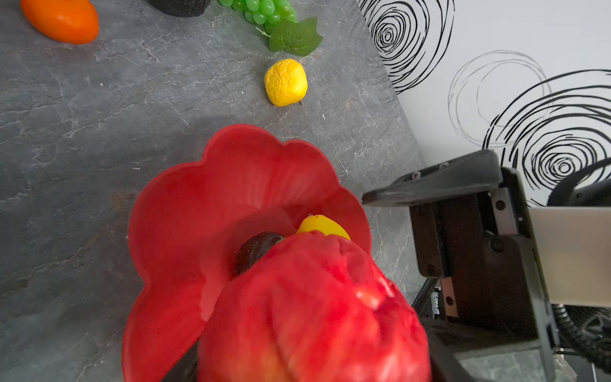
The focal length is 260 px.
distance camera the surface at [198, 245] 22.9cm
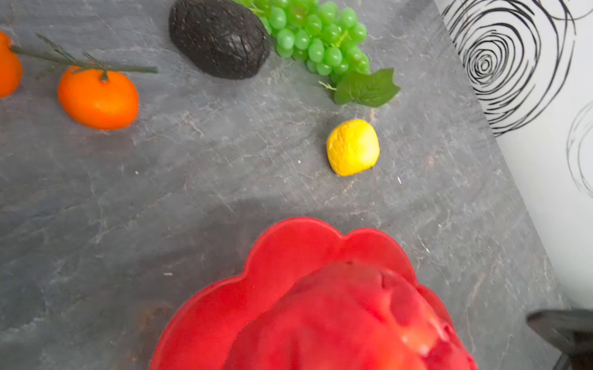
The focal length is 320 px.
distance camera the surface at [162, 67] 29.8cm
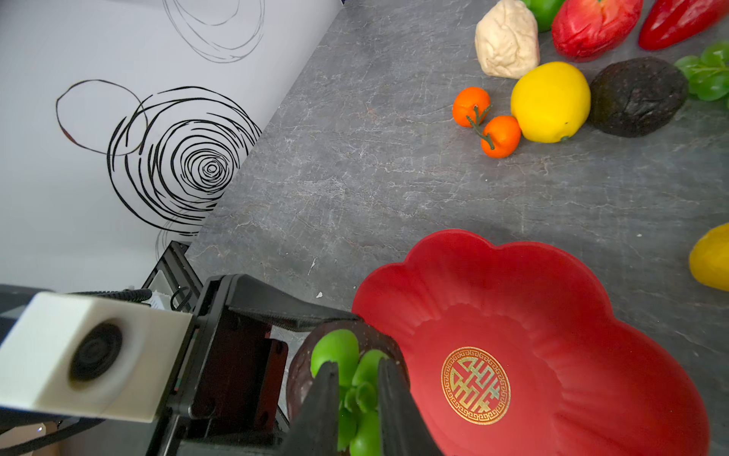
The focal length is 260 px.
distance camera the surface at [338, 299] 34.5cm
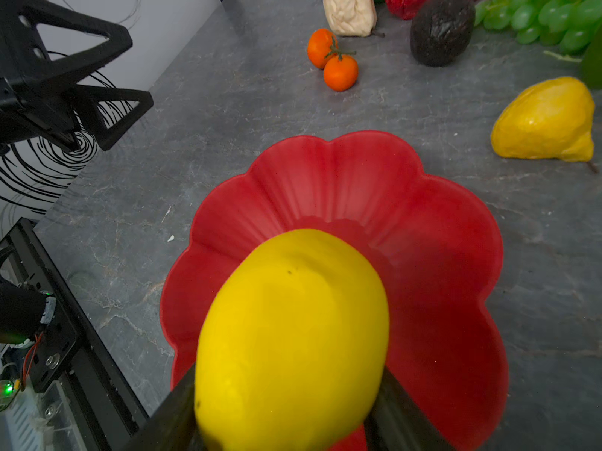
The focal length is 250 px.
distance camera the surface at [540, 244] 19.3cm
